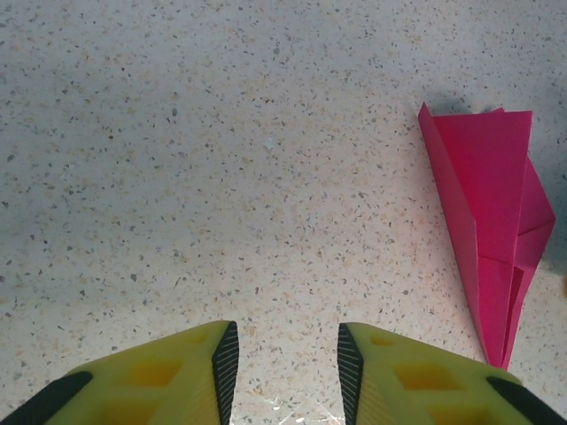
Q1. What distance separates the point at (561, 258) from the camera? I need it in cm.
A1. approx. 27.5 centimeters

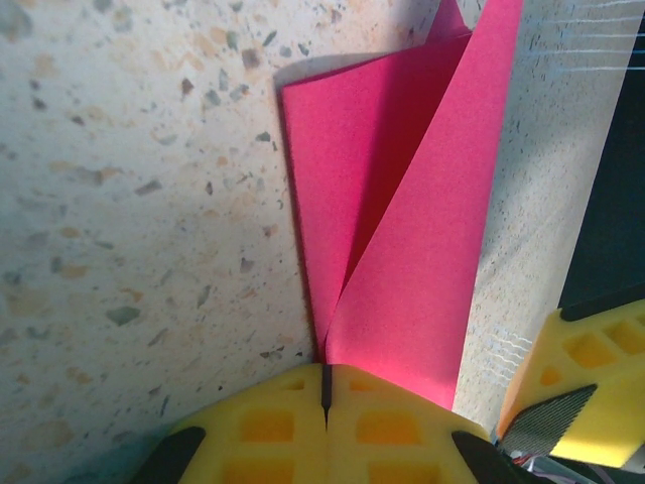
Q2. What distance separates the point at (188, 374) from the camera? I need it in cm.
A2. approx. 6.5 centimeters

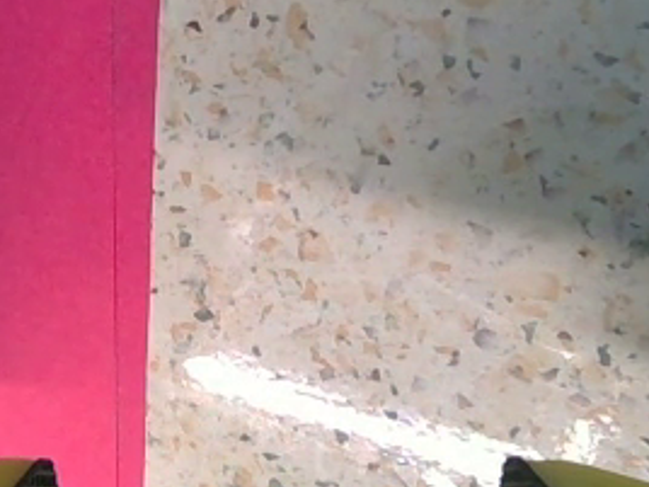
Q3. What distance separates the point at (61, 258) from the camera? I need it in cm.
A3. approx. 14.8 centimeters

